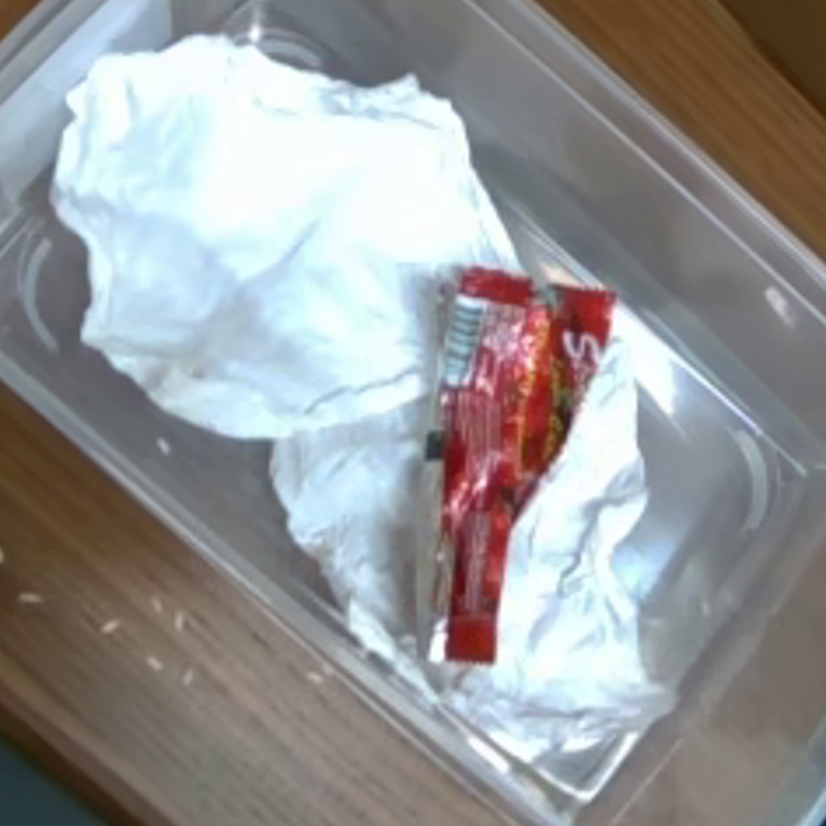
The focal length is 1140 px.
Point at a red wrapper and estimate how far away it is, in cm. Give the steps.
Position in the image: (530, 330)
Edges: (462, 659), (536, 285)
Apparent size = √((536 - 462)² + (659 - 285)²) = 381 px
Actual size ≈ 13.2 cm
Depth = focal length × actual size / apparent size = 1140 × 13.2 / 381 = 39.5 cm
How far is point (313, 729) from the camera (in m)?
0.403
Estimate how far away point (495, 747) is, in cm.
40.2
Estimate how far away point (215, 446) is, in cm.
40.4
